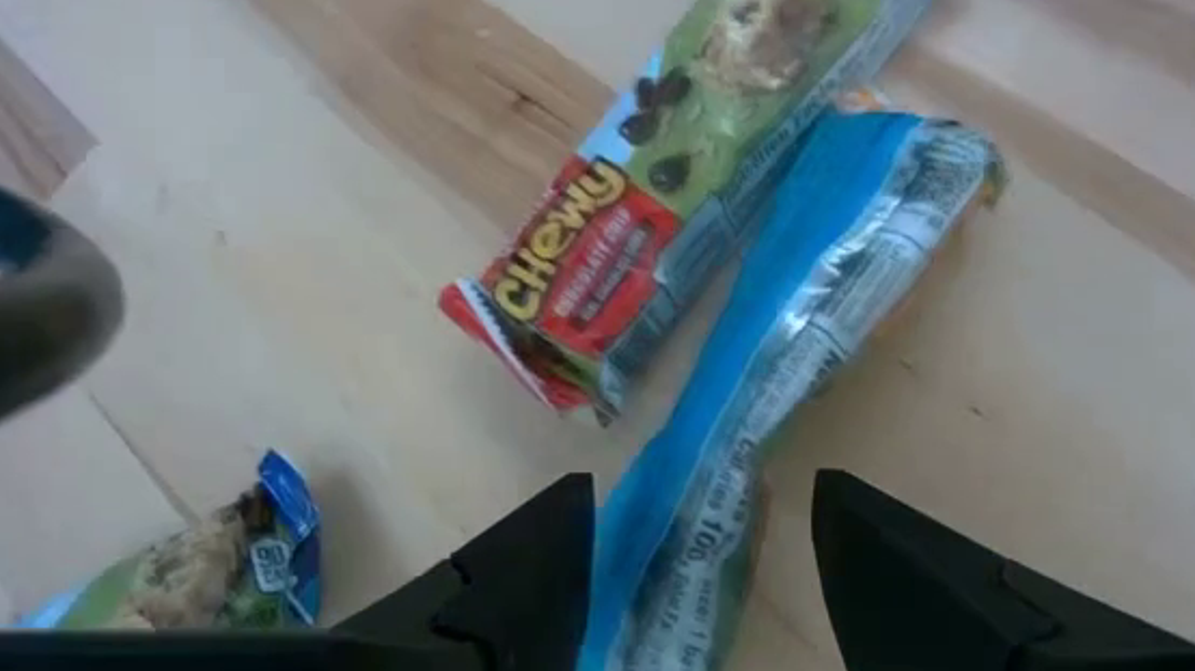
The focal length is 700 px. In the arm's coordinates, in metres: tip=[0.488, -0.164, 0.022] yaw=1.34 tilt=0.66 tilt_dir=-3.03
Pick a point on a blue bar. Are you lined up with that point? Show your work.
Blue bar: pixel (779, 421)
Spot straight below the gripper: (707, 506)
Gap right in the image ~ 0.012 m
Gap up in the image ~ 0.011 m
Image right, in the arm's axes = (cos(yaw), sin(yaw)) = (cos(1.34), sin(1.34)) = (0.229, 0.973)
Image up, in the arm's axes = (-sin(yaw), cos(yaw)) = (-0.973, 0.229)
Move = gap right * image right + gap up * image up = 0.012 * (0.229, 0.973) + 0.011 * (-0.973, 0.229) = (-0.008, 0.014) m
New position = tip + move = (0.488, -0.164) + (-0.008, 0.014) = (0.480, -0.150) m
Distance to move = sqrt((-0.008)**2 + 0.014**2) = 0.016 m
Lined up (within 0.02 m)? 0.016 < 0.02, so yes
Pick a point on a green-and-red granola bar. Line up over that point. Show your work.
Green-and-red granola bar: pixel (663, 216)
Spot straight below the gripper: (707, 506)
Gap right in the image ~ -0.007 m
Gap up in the image ~ 0.050 m
Image right, in the arm's axes = (cos(yaw), sin(yaw)) = (cos(1.34), sin(1.34)) = (0.229, 0.973)
Image up, in the arm's axes = (-sin(yaw), cos(yaw)) = (-0.973, 0.229)
Move = gap right * image right + gap up * image up = -0.007 * (0.229, 0.973) + 0.050 * (-0.973, 0.229) = (-0.050, 0.005) m
New position = tip + move = (0.488, -0.164) + (-0.050, 0.005) = (0.438, -0.159) m
Distance to move = sqrt((-0.050)**2 + 0.005**2) = 0.050 m
Lined up already (within 0.02 m)? 0.050 >= 0.02, so no
